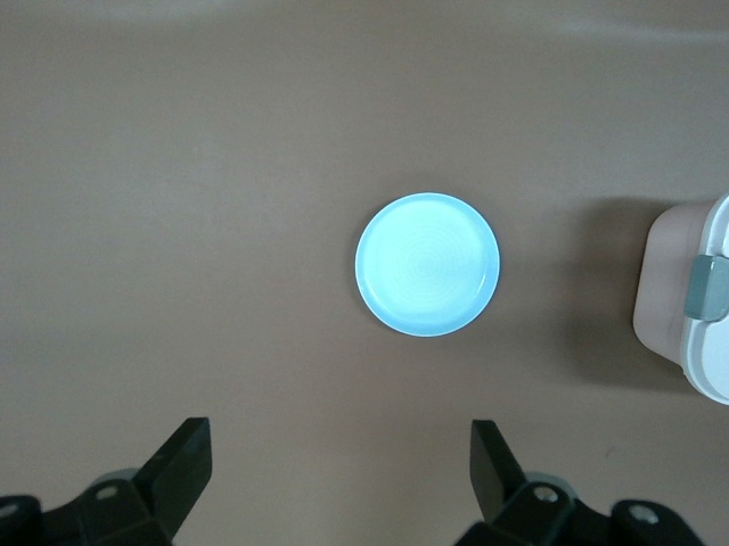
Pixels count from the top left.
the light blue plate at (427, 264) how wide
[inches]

Roughly 7.4 inches.

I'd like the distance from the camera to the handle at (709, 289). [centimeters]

That's 43.1 centimeters.

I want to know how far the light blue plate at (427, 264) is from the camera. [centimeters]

Approximately 58.4 centimeters.

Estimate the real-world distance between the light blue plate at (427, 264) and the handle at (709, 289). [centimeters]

My estimate is 30.1 centimeters.

